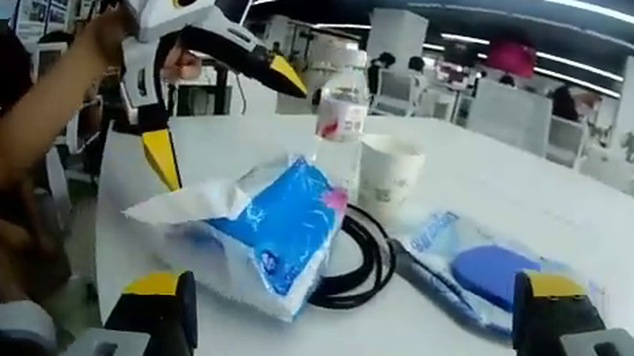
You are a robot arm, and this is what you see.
Edge to edge, the paper cup spans 0.061 metres.
The Euclidean distance from the paper cup near (391, 166) to the tissue pack near (255, 234) measures 0.164 metres.
The tissue pack near (255, 234) is at a depth of 0.159 metres.
